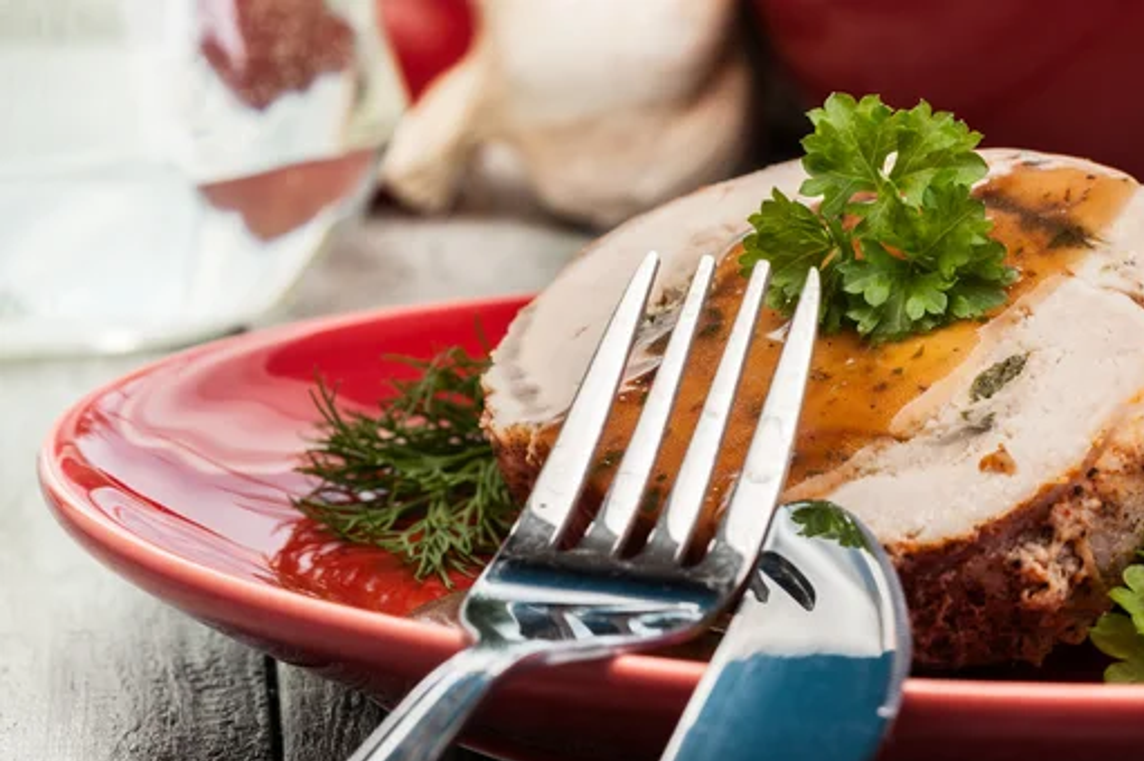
The green herb garnish at [885, 222] has a width of 3.5 cm.
The dill sprig at [413, 468] is roughly 3.6 cm across.
Of the two, the brown gravy sauce at [854, 363] and the dill sprig at [413, 468], the farther is the dill sprig.
